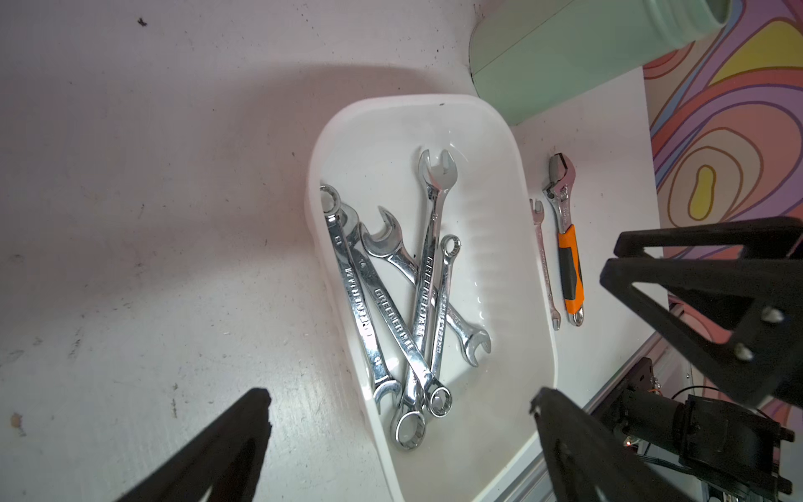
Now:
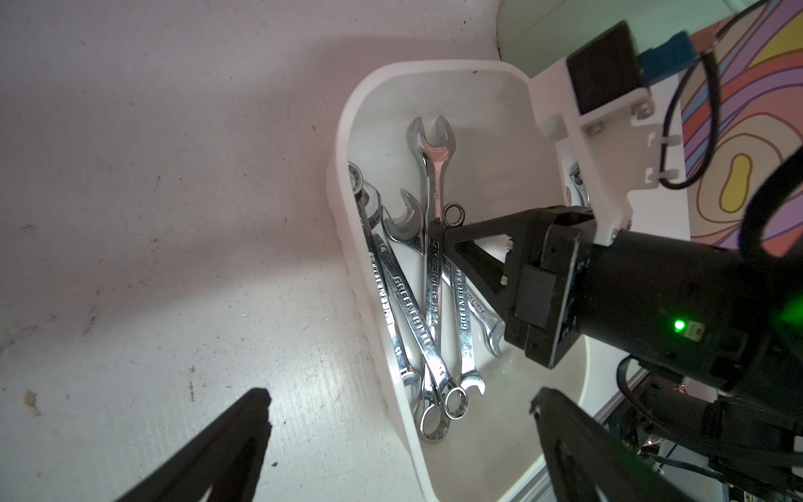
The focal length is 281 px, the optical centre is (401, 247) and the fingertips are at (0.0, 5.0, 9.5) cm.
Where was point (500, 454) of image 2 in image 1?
[472, 461]
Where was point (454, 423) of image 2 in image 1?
[431, 429]
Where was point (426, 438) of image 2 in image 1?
[401, 446]
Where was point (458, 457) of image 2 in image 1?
[431, 466]
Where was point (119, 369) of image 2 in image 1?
[103, 389]
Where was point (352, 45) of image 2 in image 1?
[330, 76]
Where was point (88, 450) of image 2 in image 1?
[72, 469]
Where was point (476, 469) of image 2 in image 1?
[447, 477]
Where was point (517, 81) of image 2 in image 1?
[480, 112]
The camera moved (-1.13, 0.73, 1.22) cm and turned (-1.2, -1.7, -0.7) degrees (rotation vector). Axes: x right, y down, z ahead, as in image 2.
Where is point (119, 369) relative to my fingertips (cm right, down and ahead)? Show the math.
Same point in image 1: (103, 389)
Lens distortion: small
Corrected for the turn = (103, 389) rotated by (1.2, 1.7, 0.7) degrees = (121, 374)
Parallax in y = 374 − 369 = 5 px, too small to triangulate
Estimated depth ≈ 13.6 cm
Right of the camera ≈ -13.7 cm
Down from the camera ≈ 5.6 cm
From the fingertips = (right, down, depth) − fingertips = (-13.7, 5.6, 13.6) − (0.0, 5.0, 9.5) = (-13.7, 0.6, 4.1) cm
Between the fingers? no
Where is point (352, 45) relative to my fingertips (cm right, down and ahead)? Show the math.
Same point in image 1: (330, 76)
Lens distortion: small
Corrected for the turn = (330, 76) rotated by (1.2, 1.7, 0.7) degrees = (340, 68)
Parallax in y = 68 − 45 = 23 px
Pixels from centre = 68 − 247 = -179 px
Depth = (focal length × move down − pixels from centre × move ahead) / parallax = (281 × 0.73 − (-179) × 1.22) / 23 = (205.13 − (-218.38)) / 23 = 423.51 / 23 = 18.4 cm
Right of the camera ≈ -3.2 cm
Down from the camera ≈ -12.4 cm
From the fingertips = (right, down, depth) − fingertips = (-3.2, -12.4, 18.4) − (0.0, 5.0, 9.5) = (-3.2, -17.4, 8.9) cm
Between the fingers? no
